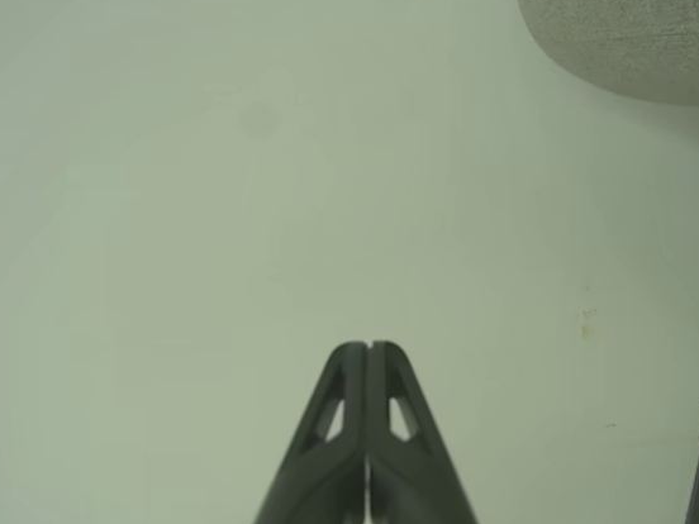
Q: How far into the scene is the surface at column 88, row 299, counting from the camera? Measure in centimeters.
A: 59 cm
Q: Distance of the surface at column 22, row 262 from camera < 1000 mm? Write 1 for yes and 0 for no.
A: 1
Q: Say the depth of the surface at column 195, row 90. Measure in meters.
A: 0.54 m
